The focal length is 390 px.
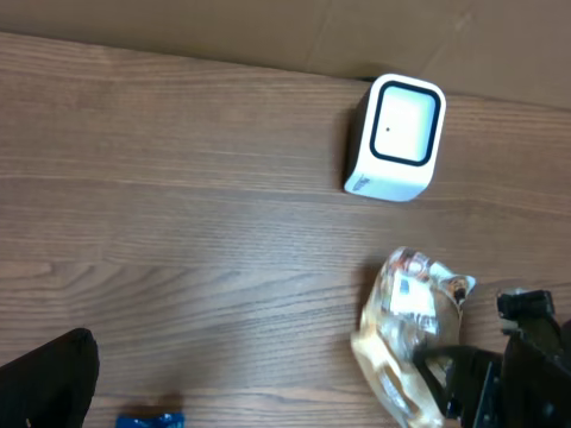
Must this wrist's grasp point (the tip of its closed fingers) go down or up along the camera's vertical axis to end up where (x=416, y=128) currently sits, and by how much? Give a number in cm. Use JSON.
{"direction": "up", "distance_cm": 12.6}

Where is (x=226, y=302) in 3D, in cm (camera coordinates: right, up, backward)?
(-6.2, -9.4, -41.1)

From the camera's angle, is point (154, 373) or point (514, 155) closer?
point (154, 373)

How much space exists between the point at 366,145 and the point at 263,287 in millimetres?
189

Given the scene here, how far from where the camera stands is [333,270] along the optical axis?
0.44m

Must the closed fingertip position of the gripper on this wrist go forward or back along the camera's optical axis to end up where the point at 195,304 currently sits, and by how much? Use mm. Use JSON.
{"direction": "forward", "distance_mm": 309}

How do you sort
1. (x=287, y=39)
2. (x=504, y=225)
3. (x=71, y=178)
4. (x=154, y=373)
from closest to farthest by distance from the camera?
(x=154, y=373)
(x=71, y=178)
(x=287, y=39)
(x=504, y=225)

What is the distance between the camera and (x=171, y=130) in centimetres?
44.6

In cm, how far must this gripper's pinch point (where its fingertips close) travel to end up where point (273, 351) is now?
33.1

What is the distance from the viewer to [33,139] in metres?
0.41

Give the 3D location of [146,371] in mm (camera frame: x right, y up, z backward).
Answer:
(-136, -155, -380)

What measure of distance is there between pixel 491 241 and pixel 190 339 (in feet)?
1.26

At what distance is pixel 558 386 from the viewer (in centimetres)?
7.2

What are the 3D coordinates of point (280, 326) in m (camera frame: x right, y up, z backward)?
(-0.006, -0.121, -0.414)

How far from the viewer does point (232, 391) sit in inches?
15.37

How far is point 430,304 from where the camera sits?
391 mm

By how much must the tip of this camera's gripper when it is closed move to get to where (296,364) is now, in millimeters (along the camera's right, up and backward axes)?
(11, -125, -313)

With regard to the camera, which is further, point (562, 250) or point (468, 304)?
point (562, 250)

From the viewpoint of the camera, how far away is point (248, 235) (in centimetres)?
43.2

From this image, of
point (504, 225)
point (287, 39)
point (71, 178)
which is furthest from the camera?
point (504, 225)

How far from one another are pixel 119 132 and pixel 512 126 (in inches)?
20.47

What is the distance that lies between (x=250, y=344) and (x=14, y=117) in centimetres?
34.9

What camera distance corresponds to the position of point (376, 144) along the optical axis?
0.41 m

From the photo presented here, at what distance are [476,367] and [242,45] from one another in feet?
1.37

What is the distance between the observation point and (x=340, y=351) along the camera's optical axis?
0.42 metres

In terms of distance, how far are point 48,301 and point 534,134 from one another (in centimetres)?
64.4

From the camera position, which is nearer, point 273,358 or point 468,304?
point 273,358
